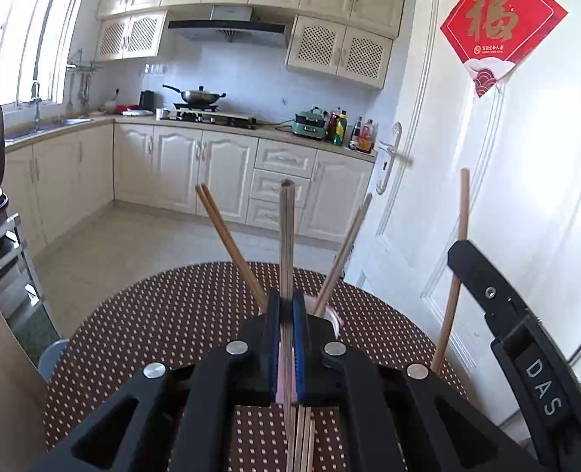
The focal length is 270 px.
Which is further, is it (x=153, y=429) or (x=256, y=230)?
(x=256, y=230)

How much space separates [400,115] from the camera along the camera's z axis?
0.734 m

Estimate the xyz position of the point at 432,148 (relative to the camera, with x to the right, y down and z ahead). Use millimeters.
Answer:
(364, -222, 590)

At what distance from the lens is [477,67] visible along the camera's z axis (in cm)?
38.6

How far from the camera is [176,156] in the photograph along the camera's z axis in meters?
1.745

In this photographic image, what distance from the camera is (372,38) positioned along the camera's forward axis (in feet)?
4.950

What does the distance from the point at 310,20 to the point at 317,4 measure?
155 mm

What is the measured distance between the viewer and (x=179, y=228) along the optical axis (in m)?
1.888

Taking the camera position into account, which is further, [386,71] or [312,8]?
[386,71]

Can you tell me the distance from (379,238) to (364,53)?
156.6 cm

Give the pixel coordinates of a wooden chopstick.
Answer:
(287, 240)

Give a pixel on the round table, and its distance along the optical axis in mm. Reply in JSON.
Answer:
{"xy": [155, 335], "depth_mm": 306}

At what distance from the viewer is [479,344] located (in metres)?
0.362

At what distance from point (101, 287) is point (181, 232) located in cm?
76.3

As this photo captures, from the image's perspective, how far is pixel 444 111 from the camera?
53.4 centimetres

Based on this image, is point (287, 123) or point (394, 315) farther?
point (287, 123)

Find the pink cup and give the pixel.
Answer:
[335,314]

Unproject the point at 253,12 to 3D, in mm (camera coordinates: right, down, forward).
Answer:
(-267, -1650, 1449)

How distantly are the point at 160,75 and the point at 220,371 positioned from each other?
2.561m

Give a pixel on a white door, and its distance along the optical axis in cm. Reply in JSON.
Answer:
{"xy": [499, 206], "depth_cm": 36.5}

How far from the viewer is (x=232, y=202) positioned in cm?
191.1
